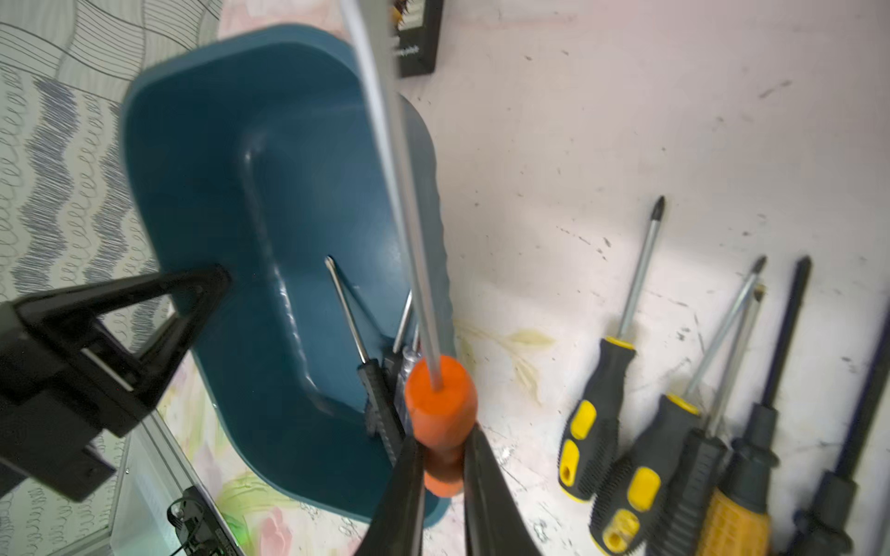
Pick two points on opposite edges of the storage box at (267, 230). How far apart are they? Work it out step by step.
True size: about 24.6 cm
Endpoints: (221, 41), (337, 511)
Size in the image = sqrt((337 - 221)^2 + (511 - 41)^2) = 484 px
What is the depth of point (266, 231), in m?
0.23
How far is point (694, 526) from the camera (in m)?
0.15
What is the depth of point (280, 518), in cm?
32.8
